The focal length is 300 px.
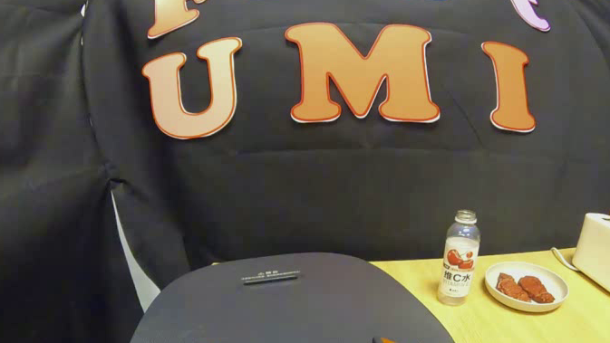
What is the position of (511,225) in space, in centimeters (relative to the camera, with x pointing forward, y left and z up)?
(62.0, -55.5, -12.8)

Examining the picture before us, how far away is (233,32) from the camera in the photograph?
2.259 ft

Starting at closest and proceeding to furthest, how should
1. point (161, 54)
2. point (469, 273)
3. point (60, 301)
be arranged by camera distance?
point (469, 273), point (60, 301), point (161, 54)

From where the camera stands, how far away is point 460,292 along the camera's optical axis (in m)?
0.427

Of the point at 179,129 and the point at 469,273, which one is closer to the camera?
the point at 469,273

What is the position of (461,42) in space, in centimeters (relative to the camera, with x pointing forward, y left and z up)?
(60.6, -39.8, 41.1)

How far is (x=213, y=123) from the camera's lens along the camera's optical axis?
73.2 centimetres

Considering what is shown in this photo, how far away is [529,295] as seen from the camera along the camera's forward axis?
1.311 ft

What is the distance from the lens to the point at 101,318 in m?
0.625

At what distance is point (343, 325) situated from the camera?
6.50 inches

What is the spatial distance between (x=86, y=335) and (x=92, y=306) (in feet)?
0.365

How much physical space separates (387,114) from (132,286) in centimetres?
101.5

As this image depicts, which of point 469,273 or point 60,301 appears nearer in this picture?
point 469,273

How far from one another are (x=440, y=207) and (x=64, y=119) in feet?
3.571

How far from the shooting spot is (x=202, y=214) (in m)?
0.789

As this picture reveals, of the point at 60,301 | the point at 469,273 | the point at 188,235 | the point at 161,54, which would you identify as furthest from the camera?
the point at 188,235

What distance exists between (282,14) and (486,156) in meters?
0.653

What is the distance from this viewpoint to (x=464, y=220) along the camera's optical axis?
444mm

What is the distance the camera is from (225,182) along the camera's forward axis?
75.1cm

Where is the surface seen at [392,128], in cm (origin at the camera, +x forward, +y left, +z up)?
(66.4, -20.6, 12.4)

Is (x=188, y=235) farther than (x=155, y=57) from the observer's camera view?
Yes

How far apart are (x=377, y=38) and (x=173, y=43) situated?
556 mm

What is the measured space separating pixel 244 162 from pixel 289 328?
0.605 m
